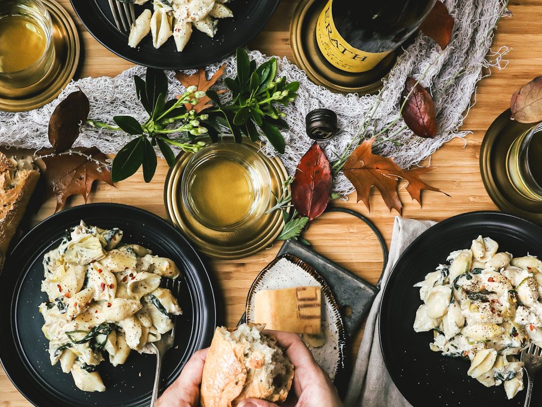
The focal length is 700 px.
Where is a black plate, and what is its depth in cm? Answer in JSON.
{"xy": [138, 366], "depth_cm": 76.3}
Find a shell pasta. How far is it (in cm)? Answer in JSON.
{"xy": [104, 302], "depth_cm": 73.9}
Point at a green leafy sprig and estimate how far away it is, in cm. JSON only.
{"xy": [205, 125], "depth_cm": 77.0}
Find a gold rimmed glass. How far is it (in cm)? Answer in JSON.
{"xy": [9, 36], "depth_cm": 77.6}
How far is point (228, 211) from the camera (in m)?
0.79
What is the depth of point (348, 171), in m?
0.77
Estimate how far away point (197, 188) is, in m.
0.79
